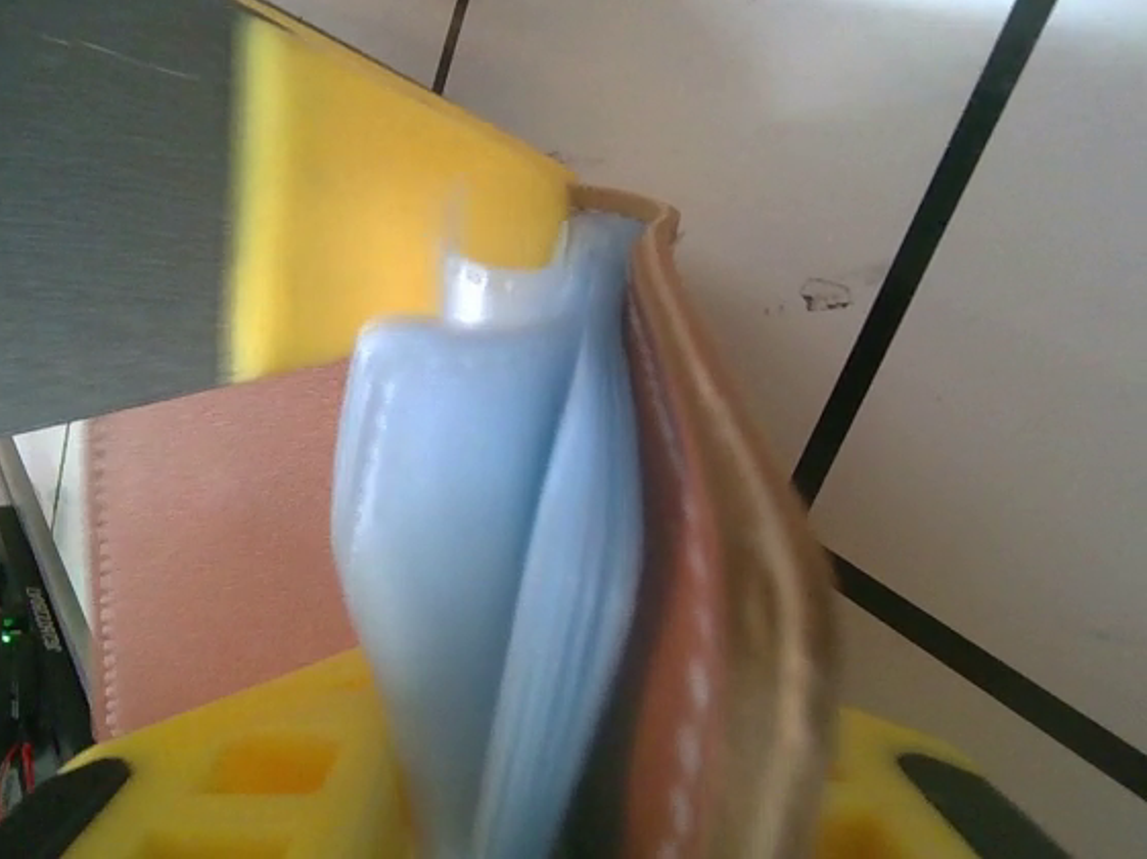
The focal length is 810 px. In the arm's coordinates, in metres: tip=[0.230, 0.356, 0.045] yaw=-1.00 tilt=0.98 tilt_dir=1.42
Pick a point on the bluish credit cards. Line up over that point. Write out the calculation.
Bluish credit cards: pixel (514, 553)
Going straight down, the gripper lands at: (683, 633)
Gap right in the picture ≈ 0.021 m (measured in the arm's xy plane; from this camera angle, the point appears left of the landing spot)
Gap up in the picture ≈ 0.016 m
Picture right, in the arm's axes = (cos(yaw), sin(yaw)) = (cos(-1.00), sin(-1.00)) = (0.540, -0.841)
Picture up, in the arm's axes = (-sin(yaw), cos(yaw)) = (0.841, 0.540)
Move = gap right × picture right + gap up × picture up = 0.021 × (0.540, -0.841) + 0.016 × (0.841, 0.540) = (0.025, -0.009) m
Goal = tip + move = (0.230, 0.356) + (0.025, -0.009) = (0.255, 0.347) m
Length of the move = √(0.025² + (-0.009)²) = 0.027 m
Lined up to begin with (within 0.02 m)? 0.027 ≥ 0.02, so no
